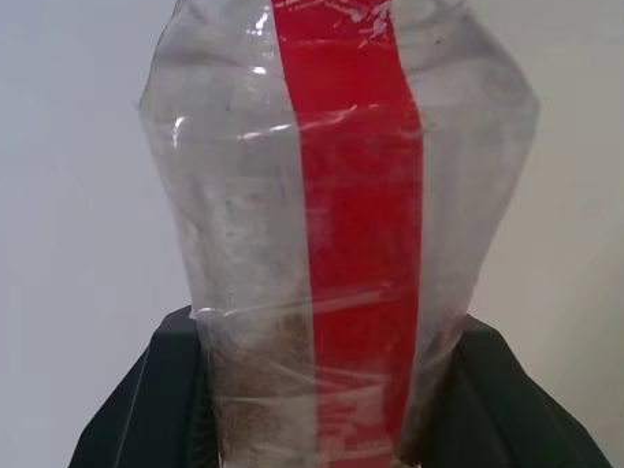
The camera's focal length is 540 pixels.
Prompt: Now find how far the surface at (x=486, y=382) is from the surface at (x=132, y=385). Round it.
Response: about 4 cm

Prompt: Now find how far the surface at (x=363, y=463) is from the surface at (x=337, y=412). Round it.
Response: about 1 cm

Prompt: Now find how far the surface at (x=252, y=245) is from the surface at (x=197, y=390). Round it.
Response: about 2 cm

Prompt: Estimate the camera's range to the surface at (x=133, y=419). Round it.
Response: about 6 cm

Prompt: Find the distance between the surface at (x=132, y=385) and the camera. Round it.
Response: about 6 cm

Prompt: For this image, determine the depth of the surface at (x=252, y=245). Round it.
Response: about 6 cm

